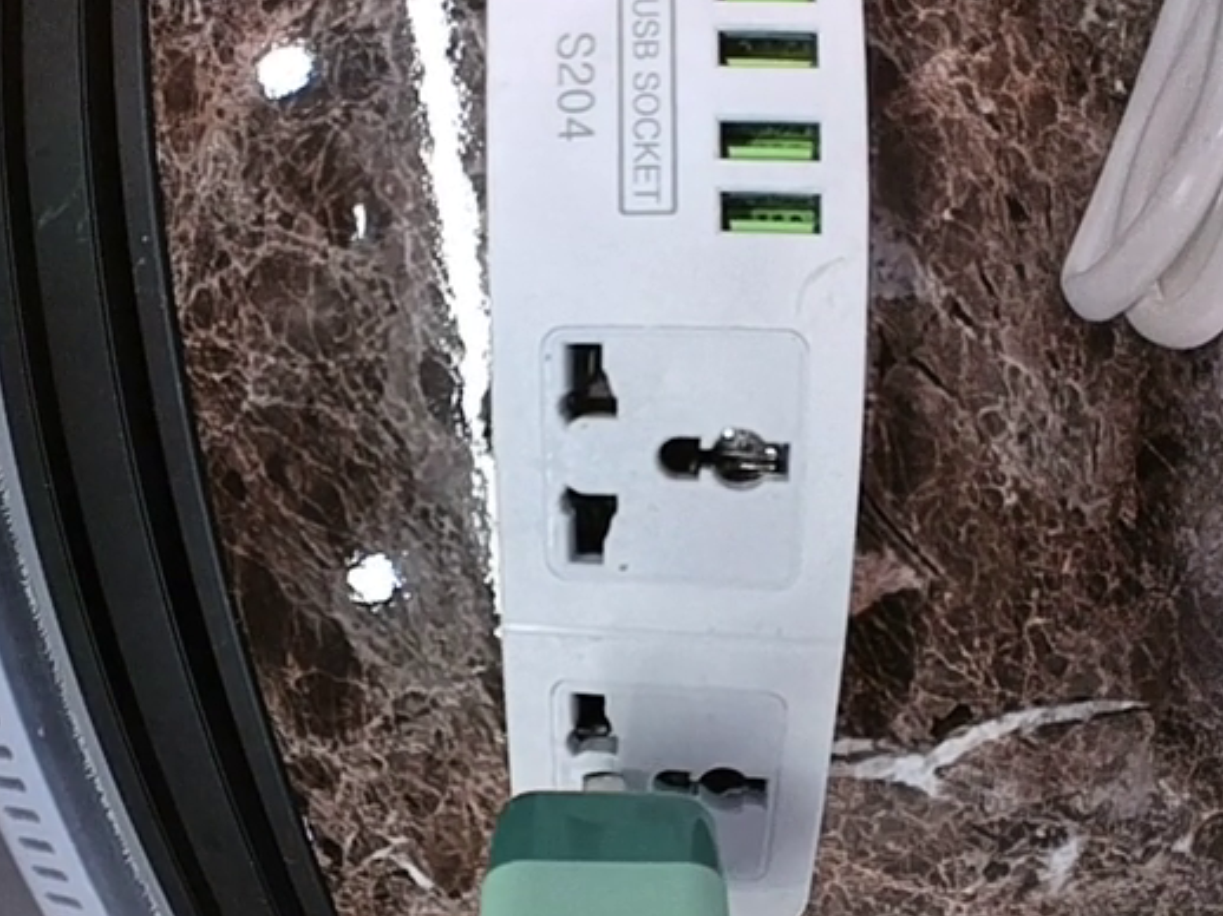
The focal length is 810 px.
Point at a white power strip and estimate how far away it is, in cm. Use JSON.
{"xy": [678, 159], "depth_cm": 9.1}
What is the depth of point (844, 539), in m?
0.10
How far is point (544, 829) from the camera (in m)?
0.09
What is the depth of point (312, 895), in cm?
18.1
